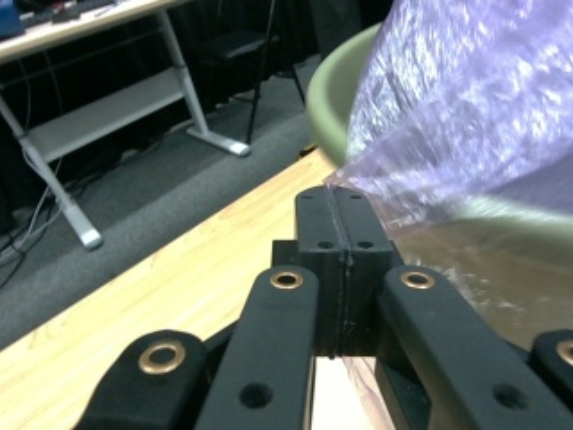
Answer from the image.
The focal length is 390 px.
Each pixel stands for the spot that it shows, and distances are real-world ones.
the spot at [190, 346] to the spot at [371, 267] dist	0.04 m
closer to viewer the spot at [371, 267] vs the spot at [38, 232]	the spot at [371, 267]
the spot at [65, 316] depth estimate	0.36 m
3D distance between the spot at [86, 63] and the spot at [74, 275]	0.94 m
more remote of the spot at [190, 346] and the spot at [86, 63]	the spot at [86, 63]
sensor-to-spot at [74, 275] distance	1.44 m
